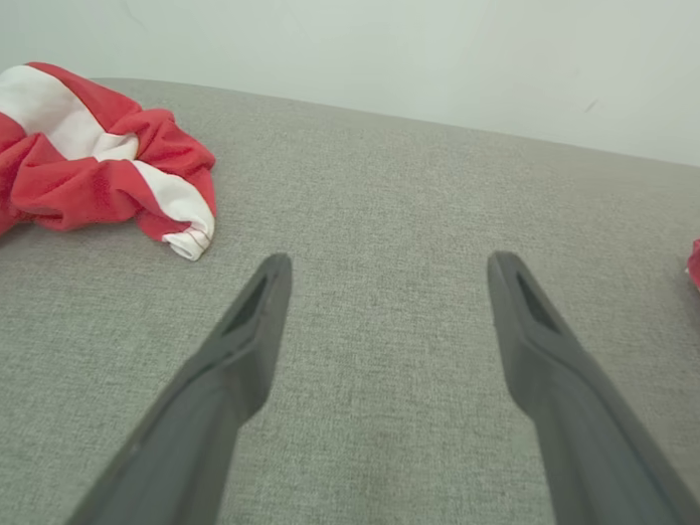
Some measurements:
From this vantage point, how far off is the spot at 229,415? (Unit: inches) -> I'd estimate 3.1 inches.
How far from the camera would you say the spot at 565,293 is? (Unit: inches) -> Looks like 10.4 inches.
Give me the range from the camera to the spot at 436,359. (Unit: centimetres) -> Roughly 22.5 centimetres.
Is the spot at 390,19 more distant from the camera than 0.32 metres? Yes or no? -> yes
